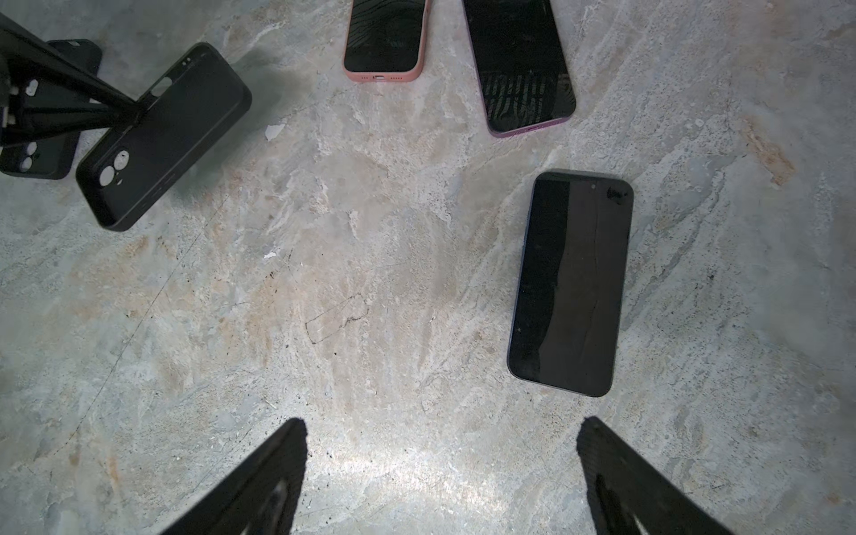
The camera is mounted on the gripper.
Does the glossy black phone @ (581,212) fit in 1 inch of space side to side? no
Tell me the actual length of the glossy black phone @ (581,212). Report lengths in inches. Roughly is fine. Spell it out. six inches
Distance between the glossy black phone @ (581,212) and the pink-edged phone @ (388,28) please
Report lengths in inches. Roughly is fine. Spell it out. nine inches
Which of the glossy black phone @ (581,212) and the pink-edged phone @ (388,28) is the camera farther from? the pink-edged phone
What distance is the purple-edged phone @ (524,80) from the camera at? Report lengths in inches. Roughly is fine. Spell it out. ten inches
